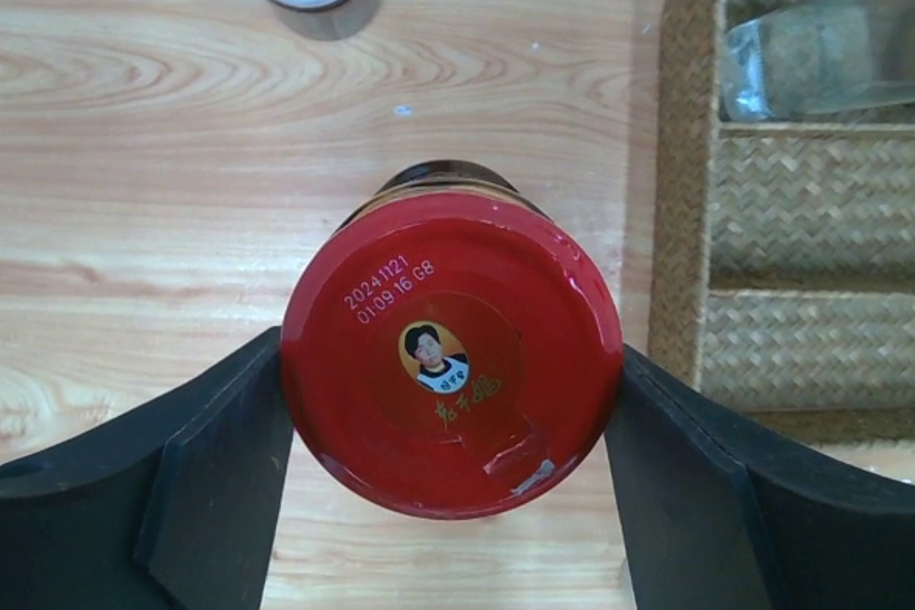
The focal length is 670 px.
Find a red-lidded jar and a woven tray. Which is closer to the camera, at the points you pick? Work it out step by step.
Red-lidded jar: at (452, 332), depth: about 12.3 cm
Woven tray: at (877, 294), depth: about 34.8 cm
Comparison: 12.3 < 34.8
Closer: red-lidded jar
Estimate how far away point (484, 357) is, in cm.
12.5
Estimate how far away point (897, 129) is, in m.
0.337
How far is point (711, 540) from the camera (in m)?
0.082
